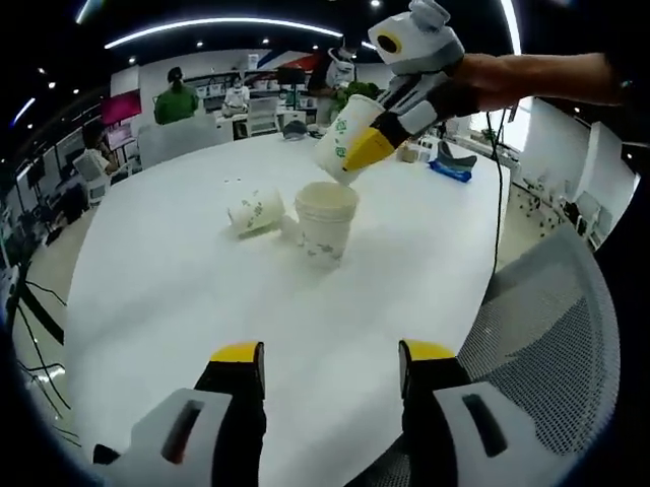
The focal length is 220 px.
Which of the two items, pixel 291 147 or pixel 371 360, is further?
pixel 291 147

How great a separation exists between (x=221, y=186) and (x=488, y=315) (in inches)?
24.97

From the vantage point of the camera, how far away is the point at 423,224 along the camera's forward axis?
0.403 meters

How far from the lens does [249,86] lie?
12.209 ft

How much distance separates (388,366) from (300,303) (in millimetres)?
123

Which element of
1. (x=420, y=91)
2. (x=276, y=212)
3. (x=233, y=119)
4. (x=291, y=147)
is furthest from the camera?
(x=233, y=119)

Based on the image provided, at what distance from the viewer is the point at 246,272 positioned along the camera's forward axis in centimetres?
27.6

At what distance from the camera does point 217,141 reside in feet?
3.032

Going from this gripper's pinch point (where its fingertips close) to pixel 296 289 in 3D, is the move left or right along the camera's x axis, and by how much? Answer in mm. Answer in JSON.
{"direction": "left", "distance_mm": 40}

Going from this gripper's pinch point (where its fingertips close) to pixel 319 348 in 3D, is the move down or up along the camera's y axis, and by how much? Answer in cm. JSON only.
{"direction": "down", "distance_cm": 5.7}

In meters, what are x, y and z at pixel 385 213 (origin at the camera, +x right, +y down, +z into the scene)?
(0.112, -0.061, 0.424)

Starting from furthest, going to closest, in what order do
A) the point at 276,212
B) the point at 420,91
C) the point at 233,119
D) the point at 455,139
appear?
the point at 455,139 → the point at 233,119 → the point at 276,212 → the point at 420,91

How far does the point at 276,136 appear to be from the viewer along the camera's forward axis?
104.2cm

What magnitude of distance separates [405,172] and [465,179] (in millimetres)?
256

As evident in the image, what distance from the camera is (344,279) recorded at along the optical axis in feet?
0.918

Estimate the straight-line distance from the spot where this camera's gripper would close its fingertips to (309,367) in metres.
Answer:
0.093

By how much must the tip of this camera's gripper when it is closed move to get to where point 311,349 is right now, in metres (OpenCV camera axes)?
(-0.017, 0.057, 0.075)

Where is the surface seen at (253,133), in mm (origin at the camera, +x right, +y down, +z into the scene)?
(-1051, -1510, 2541)

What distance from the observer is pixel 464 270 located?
0.302m

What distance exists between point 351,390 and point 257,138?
1.172m

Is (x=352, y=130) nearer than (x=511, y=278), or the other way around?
(x=352, y=130)

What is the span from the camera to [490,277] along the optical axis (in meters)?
0.292

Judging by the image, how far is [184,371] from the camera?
15.5 cm

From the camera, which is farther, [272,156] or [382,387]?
[272,156]

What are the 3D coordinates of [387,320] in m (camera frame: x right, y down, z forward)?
(0.066, 0.088, 0.232)

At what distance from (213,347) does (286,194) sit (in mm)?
358

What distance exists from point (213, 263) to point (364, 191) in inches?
14.48
